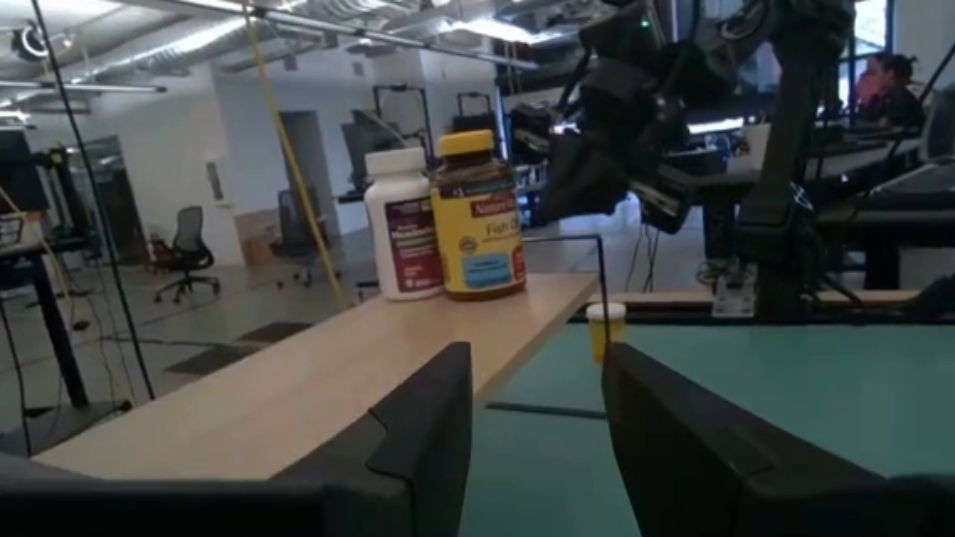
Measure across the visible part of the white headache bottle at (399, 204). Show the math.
Real span ~ 12.9 cm
Endpoints: (391, 150), (413, 298)
Span in pixels = sqrt((413 - 391)**2 + (298 - 150)**2) = 150 px
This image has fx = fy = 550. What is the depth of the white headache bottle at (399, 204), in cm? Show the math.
Depth = focal length * real span / span in pixels = 550 * 12.9 / 150 = 47.3 cm
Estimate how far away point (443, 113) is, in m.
5.082
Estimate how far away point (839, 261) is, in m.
1.032
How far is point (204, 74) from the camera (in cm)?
496.3
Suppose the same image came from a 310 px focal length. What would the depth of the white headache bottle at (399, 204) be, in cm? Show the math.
Depth = focal length * real span / span in pixels = 310 * 12.9 / 150 = 26.7 cm
